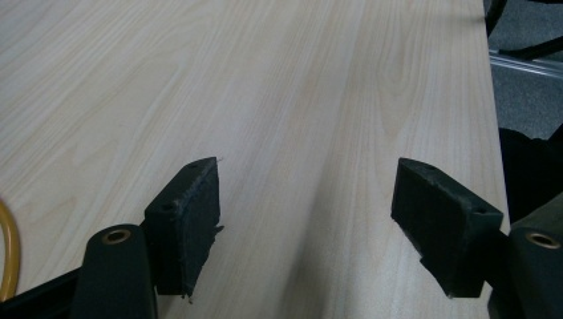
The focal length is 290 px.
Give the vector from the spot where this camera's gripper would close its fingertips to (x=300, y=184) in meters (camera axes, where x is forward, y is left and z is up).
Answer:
(0.055, -0.002, -0.007)

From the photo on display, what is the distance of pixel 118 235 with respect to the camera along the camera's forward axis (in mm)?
69

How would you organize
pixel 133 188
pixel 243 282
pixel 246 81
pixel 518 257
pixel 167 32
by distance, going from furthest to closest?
pixel 167 32 > pixel 246 81 > pixel 133 188 > pixel 243 282 > pixel 518 257

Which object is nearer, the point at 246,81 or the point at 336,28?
the point at 246,81

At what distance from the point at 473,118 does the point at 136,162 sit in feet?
0.731

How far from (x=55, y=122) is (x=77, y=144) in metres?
0.026

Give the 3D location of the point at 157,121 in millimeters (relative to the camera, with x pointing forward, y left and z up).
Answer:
(189, 82, 25)

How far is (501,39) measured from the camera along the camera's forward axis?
136.1 centimetres

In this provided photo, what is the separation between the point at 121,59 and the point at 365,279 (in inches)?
8.93

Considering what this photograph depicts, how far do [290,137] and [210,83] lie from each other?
0.074 metres

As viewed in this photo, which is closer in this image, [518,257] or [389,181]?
[518,257]

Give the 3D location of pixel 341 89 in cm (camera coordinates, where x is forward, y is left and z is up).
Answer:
(20.8, -4.3, 5.1)

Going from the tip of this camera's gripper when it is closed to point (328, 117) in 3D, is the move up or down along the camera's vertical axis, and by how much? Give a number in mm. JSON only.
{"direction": "up", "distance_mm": 36}

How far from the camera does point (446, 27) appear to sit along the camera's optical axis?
9.86 inches

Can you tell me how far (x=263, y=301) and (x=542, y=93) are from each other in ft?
5.052

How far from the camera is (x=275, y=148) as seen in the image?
7.13 inches

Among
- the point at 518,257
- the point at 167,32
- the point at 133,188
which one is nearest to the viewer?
the point at 518,257

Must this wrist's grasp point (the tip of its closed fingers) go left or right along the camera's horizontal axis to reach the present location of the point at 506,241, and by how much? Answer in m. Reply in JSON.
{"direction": "right", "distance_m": 0.043}

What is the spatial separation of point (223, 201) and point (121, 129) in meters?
0.086

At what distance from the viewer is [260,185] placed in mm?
168

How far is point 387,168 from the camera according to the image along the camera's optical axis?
175 millimetres

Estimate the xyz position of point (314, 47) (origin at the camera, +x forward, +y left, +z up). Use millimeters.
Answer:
(231, -26, 90)

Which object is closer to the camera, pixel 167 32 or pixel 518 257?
pixel 518 257

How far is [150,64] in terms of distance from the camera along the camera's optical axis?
0.710ft

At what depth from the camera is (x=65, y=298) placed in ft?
0.203

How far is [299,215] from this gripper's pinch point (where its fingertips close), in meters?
0.051

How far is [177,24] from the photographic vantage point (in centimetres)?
24.2
